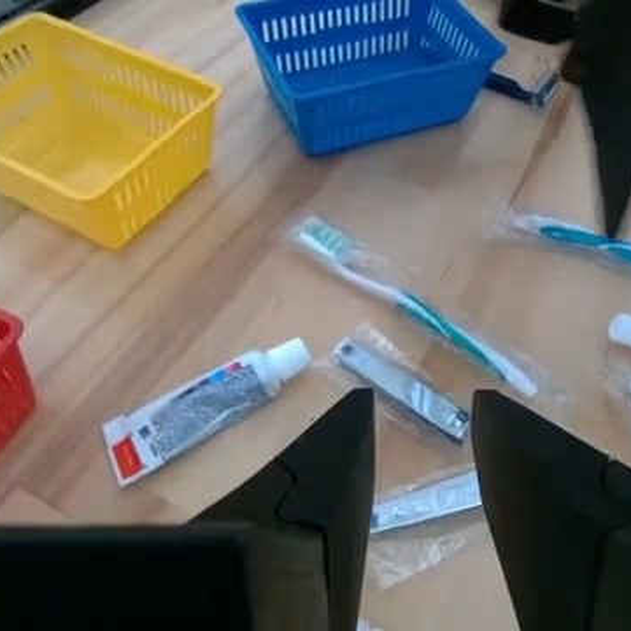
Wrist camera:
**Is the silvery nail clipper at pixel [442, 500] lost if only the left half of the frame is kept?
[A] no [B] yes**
B

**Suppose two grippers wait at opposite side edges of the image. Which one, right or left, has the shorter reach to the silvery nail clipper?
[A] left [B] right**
B

